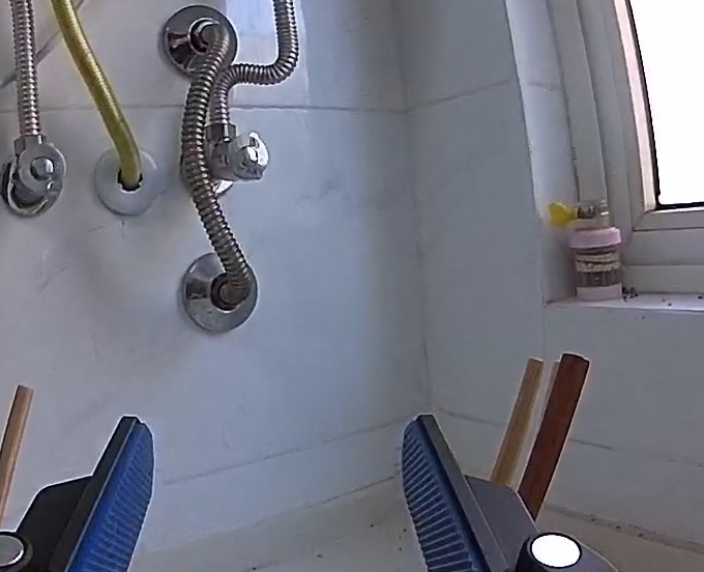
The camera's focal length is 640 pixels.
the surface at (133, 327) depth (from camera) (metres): 0.465
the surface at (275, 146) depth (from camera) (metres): 0.535
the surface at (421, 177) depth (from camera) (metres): 0.619
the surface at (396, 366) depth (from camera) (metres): 0.619
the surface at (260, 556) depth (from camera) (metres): 0.523
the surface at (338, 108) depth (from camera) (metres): 0.573
